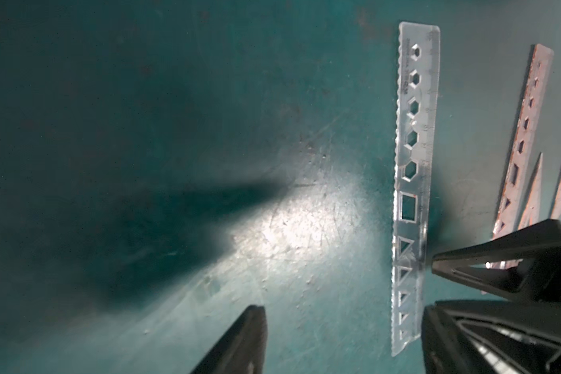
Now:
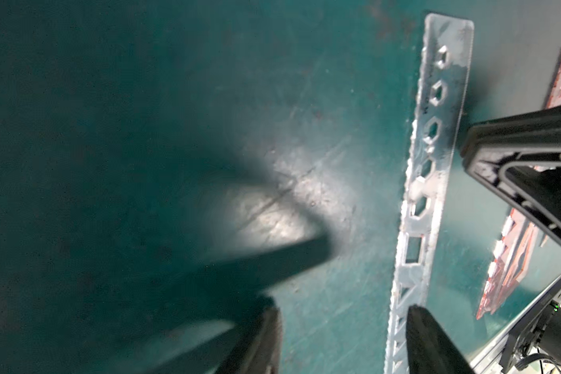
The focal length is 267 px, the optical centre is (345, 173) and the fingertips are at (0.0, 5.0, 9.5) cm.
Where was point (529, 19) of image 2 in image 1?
[493, 23]
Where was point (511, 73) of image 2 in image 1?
[482, 65]
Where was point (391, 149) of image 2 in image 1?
[382, 119]
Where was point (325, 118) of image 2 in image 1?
[330, 94]
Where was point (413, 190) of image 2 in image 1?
[403, 155]
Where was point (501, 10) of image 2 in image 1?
[467, 19]
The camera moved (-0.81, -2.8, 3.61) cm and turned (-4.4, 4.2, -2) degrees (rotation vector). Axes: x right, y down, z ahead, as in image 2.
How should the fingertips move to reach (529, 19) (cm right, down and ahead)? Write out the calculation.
In image 1: (493, 23)
Lens distortion: small
Without the rotation = (493, 23) rotated by (4.4, -4.2, 2) degrees = (480, 6)
Disparity in x = 480 - 529 = -49 px
Pixels from centre = 480 - 345 = 135 px
Depth = (focal length * move right - pixels from centre * move ahead) / disparity = (267 * (-0.81) - 135 * 3.61) / (-49) = (-216.27 - 487.35) / (-49) = -703.62 / (-49) = 14.4 cm
Right of the camera ~ 10.0 cm
Down from the camera ~ -7.8 cm
Offset = (right, down, depth) - fingertips = (10.0, -7.8, 14.4) - (0.0, 5.0, 9.5) = (10.0, -12.8, 4.9) cm
Between the fingers? no
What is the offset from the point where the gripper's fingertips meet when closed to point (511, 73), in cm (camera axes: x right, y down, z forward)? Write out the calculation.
In image 1: (482, 65)
Lens distortion: small
Without the rotation = (482, 65) rotated by (4.4, -4.2, 2) degrees = (466, 49)
Disparity in x = 466 - 511 = -45 px
Pixels from centre = 466 - 345 = 121 px
Depth = (focal length * move right - pixels from centre * move ahead) / disparity = (267 * (-0.81) - 121 * 3.61) / (-45) = (-216.27 - 436.81) / (-45) = -653.08 / (-45) = 14.5 cm
Right of the camera ~ 9.0 cm
Down from the camera ~ -5.1 cm
Offset = (right, down, depth) - fingertips = (9.0, -5.1, 14.5) - (0.0, 5.0, 9.5) = (9.0, -10.1, 5.0) cm
Between the fingers? no
